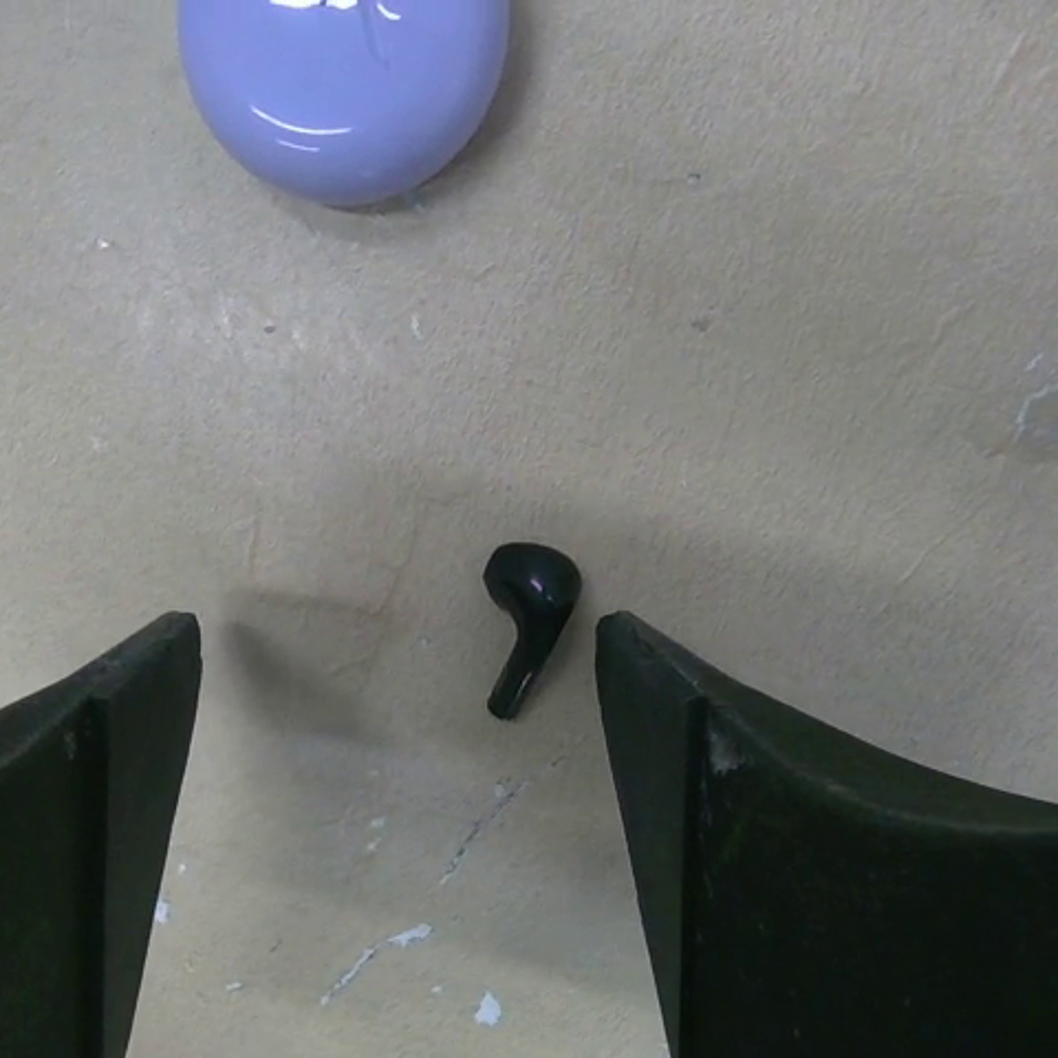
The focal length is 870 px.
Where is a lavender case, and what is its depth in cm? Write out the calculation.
Pixel: (340, 89)
Edges: (197, 104), (490, 104)
Size in pixels = 490 - 197 = 293 px
Real size ≈ 4.4 cm
Depth = focal length · real size / size in pixels = 870 · 4.4 / 293 = 13.1 cm
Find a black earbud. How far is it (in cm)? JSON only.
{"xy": [525, 622], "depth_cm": 14.7}
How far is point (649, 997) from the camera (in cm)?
16.6
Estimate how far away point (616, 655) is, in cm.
13.8
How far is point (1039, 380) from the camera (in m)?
0.13
